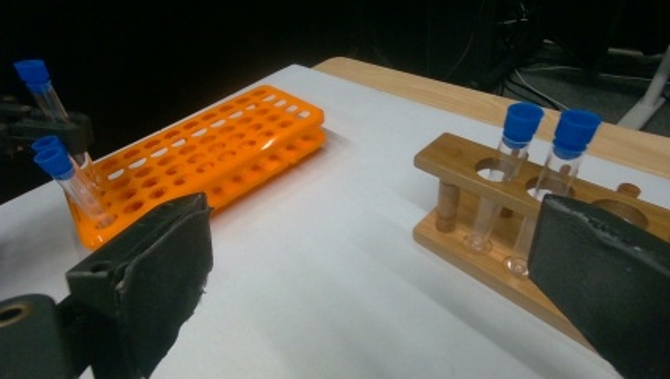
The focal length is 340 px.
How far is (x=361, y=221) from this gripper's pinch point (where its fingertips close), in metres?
0.19

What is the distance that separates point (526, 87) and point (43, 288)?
1.87 m

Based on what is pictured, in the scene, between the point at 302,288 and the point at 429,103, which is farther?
the point at 429,103

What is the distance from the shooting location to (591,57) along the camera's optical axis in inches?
54.07

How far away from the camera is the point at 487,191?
0.629 ft

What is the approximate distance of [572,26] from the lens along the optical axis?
59.65 inches

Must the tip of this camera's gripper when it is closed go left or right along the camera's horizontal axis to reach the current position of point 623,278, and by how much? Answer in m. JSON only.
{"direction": "right", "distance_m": 0.044}

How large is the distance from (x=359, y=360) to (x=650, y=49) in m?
2.19

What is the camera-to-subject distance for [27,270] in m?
0.32

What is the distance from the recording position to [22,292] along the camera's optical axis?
299mm

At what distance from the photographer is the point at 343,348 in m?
0.22

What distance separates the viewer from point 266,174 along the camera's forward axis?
343 millimetres

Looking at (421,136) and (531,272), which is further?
(421,136)

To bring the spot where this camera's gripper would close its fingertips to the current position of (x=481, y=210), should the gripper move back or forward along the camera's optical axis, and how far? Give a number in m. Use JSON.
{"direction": "forward", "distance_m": 0.108}

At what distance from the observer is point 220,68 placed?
1.17m

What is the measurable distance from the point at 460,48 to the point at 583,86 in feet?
2.13

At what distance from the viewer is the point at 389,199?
0.32m

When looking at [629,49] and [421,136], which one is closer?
[421,136]

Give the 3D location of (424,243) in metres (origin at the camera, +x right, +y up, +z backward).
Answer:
(0.070, -0.043, -0.267)

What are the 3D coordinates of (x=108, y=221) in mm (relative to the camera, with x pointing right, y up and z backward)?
(-180, -26, -272)

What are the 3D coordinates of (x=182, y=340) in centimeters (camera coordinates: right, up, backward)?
(-10.8, -10.7, -24.2)

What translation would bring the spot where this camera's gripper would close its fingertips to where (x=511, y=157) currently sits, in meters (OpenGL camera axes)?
(0.085, 0.023, -0.070)

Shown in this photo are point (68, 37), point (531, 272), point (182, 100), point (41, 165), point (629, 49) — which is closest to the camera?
point (531, 272)

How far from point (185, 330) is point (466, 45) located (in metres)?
1.51

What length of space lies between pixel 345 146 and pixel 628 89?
5.671 ft

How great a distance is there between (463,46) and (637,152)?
1.24m

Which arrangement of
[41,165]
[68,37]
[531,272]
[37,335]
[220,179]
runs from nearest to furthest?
1. [37,335]
2. [531,272]
3. [41,165]
4. [220,179]
5. [68,37]
